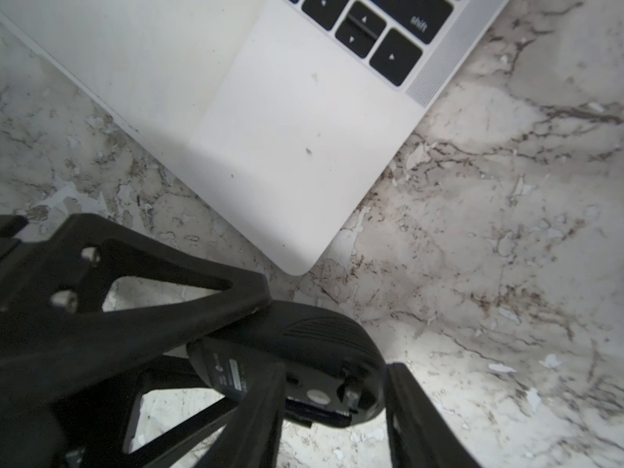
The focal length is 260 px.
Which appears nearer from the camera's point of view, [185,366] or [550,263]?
[550,263]

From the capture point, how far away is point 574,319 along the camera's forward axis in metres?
0.113

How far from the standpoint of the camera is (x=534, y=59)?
0.338 feet

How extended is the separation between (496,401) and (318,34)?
184mm

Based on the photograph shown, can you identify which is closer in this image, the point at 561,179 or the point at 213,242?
the point at 561,179

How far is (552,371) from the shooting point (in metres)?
0.118

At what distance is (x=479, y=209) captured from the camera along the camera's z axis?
11.6 centimetres

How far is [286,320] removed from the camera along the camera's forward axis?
11.4 cm

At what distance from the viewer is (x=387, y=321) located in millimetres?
133

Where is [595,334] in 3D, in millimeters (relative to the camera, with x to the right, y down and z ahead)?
(130, 43, 112)

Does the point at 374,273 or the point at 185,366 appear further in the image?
the point at 185,366

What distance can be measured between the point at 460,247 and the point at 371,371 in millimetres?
67

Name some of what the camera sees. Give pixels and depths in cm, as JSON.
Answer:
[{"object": "tiny greyish nub", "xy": [350, 394], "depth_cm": 10.3}]

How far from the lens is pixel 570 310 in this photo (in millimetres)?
113

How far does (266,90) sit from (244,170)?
36 mm

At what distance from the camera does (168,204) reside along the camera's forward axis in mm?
152

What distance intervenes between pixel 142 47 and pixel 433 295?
185mm

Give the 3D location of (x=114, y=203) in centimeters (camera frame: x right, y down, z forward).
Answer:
(-11.5, -1.6, 16.0)
